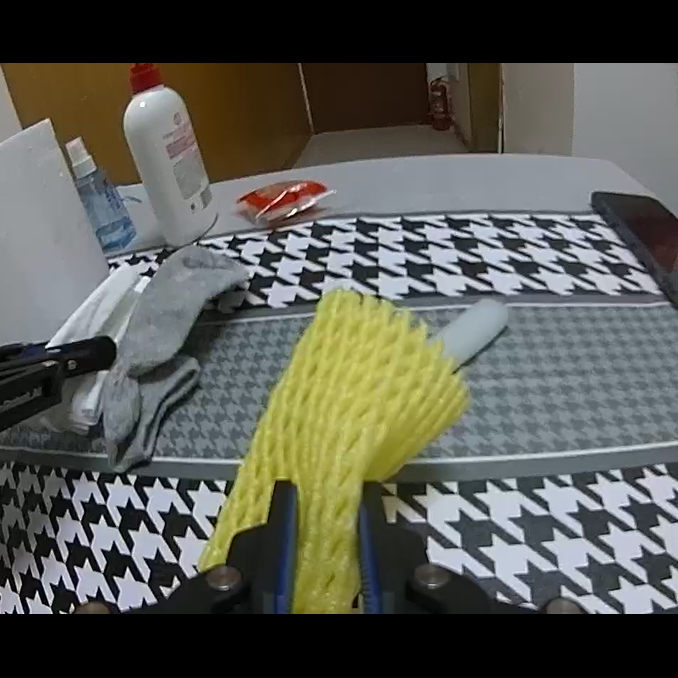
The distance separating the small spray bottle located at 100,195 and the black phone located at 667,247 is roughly 50 centimeters.
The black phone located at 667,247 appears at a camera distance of 25 centimeters.
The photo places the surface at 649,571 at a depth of 12 centimeters.
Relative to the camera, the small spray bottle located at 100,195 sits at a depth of 38 centimeters.
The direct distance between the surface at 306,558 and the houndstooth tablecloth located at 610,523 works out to 12 centimeters.
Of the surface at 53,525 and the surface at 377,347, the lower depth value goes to the surface at 377,347.
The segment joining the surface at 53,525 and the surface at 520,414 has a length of 23 centimeters.
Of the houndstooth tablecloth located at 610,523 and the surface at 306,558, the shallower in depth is the surface at 306,558.
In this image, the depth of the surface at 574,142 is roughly 105 centimeters.
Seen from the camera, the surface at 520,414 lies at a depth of 18 centimeters.
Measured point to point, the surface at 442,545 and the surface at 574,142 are 129 centimeters apart.
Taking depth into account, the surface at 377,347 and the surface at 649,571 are 13 centimeters apart.
